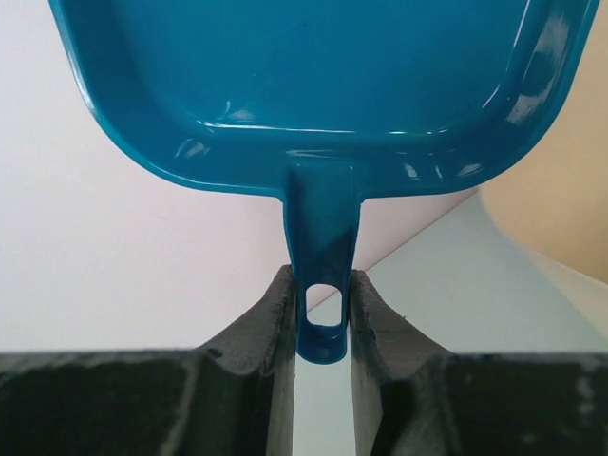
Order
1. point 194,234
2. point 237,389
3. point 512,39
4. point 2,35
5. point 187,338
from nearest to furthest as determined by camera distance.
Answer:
point 237,389 → point 512,39 → point 2,35 → point 194,234 → point 187,338

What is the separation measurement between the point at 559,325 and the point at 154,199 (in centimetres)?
43.6

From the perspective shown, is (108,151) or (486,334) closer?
(486,334)

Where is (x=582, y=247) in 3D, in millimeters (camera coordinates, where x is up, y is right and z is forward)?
(-19, 278, 386)

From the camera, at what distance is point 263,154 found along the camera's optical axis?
0.400 feet

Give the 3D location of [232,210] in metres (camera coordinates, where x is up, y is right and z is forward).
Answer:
(0.021, -0.085, 0.496)

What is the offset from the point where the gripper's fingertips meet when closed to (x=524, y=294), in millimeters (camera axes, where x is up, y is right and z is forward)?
(-48, 211, 242)

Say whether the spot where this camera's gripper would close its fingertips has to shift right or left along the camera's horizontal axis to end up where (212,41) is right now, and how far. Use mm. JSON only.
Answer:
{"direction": "left", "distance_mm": 34}

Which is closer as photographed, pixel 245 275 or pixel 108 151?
pixel 108 151

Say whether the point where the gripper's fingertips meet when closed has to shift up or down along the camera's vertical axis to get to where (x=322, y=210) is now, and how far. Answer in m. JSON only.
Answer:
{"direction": "up", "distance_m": 0.023}

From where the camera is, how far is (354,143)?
0.12m

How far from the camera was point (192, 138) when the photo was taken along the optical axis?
0.400 feet

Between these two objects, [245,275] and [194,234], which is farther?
[245,275]

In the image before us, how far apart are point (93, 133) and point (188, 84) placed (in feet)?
1.16

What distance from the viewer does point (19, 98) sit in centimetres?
39.4

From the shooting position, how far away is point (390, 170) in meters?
0.12

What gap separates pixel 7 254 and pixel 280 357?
21.90 inches

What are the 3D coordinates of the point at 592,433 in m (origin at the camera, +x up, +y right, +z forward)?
(-0.015, 0.021, 0.028)

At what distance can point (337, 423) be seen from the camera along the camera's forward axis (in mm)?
480

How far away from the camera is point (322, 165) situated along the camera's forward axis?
0.11 meters

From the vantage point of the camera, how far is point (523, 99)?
105 mm

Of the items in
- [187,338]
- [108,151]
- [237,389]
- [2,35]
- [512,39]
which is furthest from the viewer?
[187,338]

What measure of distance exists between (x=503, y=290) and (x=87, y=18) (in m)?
0.42

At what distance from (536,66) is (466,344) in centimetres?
36.7

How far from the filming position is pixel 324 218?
0.12 meters

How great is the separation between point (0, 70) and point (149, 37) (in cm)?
36.0

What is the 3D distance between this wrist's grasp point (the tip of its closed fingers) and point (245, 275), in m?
0.43
